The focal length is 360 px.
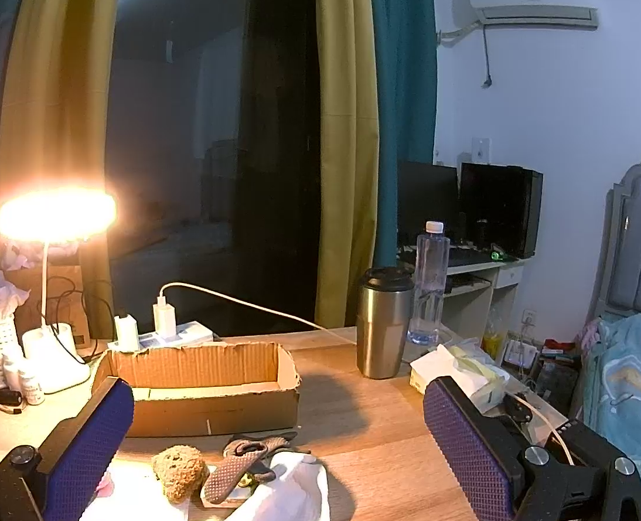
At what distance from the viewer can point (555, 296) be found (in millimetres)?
1767

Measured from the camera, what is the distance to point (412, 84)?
5.032 ft

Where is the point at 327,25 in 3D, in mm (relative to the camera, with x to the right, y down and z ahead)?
(42, -746, 975)

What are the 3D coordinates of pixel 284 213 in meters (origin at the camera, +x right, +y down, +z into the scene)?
(-0.117, -0.154, 1.178)

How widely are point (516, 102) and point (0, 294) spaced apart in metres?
2.36

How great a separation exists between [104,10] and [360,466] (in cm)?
87.4

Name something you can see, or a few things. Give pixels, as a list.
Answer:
- cardboard box (202,390)

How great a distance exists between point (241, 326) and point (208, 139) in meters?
0.59

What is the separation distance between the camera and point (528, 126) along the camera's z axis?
68.54 inches

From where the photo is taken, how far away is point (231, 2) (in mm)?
1027

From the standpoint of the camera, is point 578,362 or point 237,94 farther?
point 578,362

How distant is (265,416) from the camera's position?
396 mm

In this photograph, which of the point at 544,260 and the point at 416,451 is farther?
the point at 544,260

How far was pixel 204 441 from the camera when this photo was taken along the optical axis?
15.07 inches

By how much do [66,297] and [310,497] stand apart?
50.8cm

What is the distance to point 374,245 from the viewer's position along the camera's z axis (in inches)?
47.21

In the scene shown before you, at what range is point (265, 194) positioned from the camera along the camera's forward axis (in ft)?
3.68

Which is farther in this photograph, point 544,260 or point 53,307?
point 544,260
